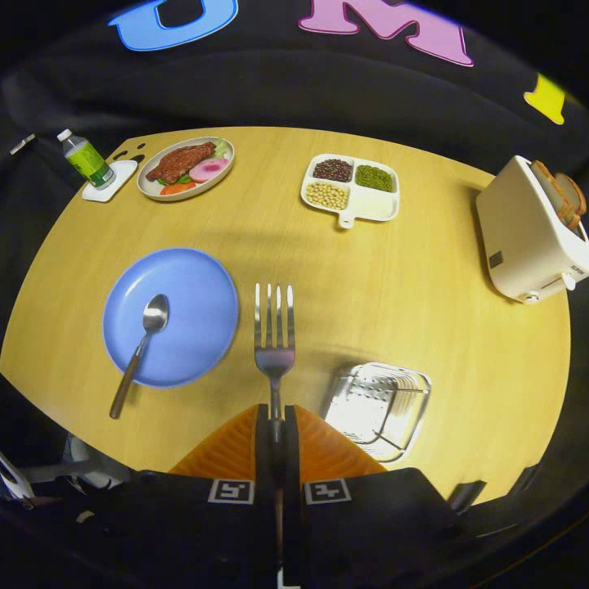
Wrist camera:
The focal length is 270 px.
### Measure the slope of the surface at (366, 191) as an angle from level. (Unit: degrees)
4°

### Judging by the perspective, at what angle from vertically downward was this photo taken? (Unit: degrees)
22°

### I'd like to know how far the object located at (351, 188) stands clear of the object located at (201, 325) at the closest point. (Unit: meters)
0.176 m

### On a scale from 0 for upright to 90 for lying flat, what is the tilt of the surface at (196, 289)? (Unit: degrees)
82°

